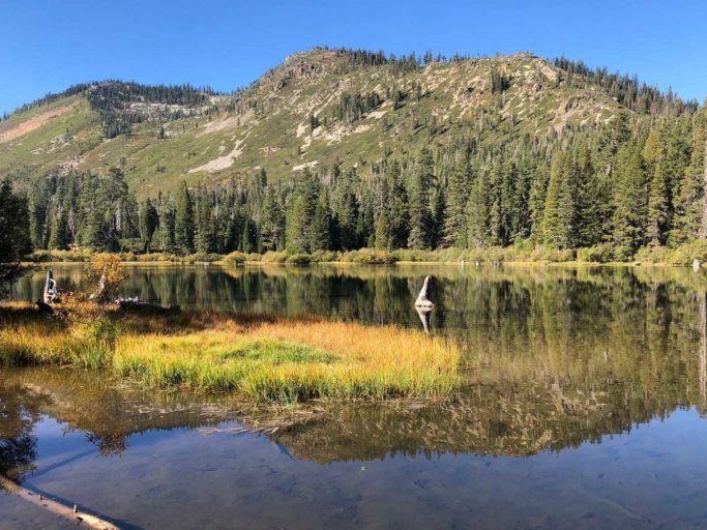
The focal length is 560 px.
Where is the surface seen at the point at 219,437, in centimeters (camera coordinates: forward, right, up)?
(1213, -288, -372)

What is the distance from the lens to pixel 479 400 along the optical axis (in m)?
14.7

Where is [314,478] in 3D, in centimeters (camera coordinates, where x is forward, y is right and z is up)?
(988, -69, -378)

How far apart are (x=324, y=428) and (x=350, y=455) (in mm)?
1589

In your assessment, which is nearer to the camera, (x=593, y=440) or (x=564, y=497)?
(x=564, y=497)

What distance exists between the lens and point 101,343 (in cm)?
1951

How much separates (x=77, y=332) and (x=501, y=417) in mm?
14978

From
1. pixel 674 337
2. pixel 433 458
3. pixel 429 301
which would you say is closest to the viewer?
pixel 433 458

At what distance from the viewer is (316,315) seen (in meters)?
33.0

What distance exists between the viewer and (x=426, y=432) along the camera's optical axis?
12298 mm

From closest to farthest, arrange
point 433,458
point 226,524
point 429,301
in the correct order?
point 226,524 < point 433,458 < point 429,301

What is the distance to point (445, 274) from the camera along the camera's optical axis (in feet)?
248

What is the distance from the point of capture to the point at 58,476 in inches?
392

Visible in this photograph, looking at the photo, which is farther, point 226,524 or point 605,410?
point 605,410

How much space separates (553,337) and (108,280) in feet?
61.5

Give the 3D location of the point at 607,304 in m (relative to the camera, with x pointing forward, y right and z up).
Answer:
(36.71, 16.94, -2.67)

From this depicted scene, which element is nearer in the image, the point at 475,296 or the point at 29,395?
the point at 29,395

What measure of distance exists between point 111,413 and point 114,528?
6977 millimetres

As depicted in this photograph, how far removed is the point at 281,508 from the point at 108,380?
10.5 m

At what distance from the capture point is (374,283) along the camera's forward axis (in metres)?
61.6

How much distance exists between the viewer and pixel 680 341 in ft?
76.7

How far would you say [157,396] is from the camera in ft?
50.2

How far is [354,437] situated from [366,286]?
45291 millimetres
